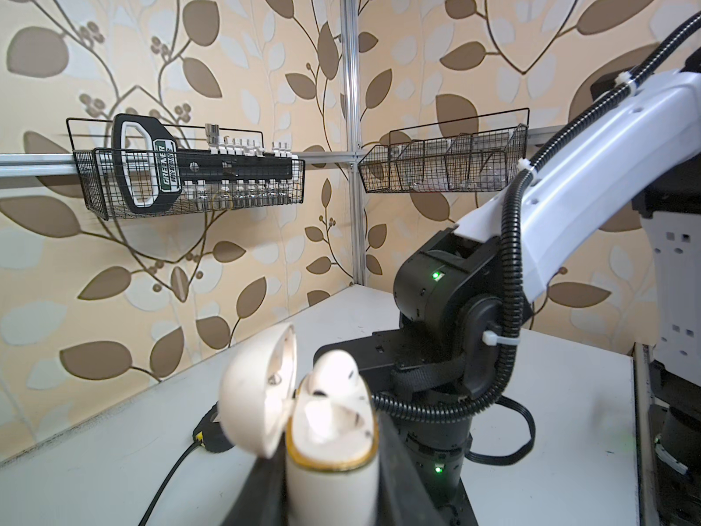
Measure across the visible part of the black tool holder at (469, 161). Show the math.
Real size ≈ 46.6 cm
Edge pixels: (360, 172), (526, 147)
Size in pixels = √((526 − 360)² + (172 − 147)²) = 168 px
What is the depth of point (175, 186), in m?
0.469
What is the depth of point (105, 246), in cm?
54.0
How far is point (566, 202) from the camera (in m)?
0.192
